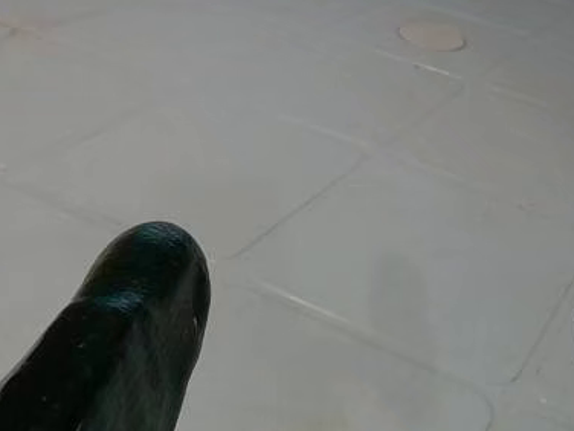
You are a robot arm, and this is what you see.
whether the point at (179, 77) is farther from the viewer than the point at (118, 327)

yes

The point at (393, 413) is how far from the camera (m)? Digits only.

0.187

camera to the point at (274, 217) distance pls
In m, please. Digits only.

0.260

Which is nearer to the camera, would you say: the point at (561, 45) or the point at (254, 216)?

point at (254, 216)

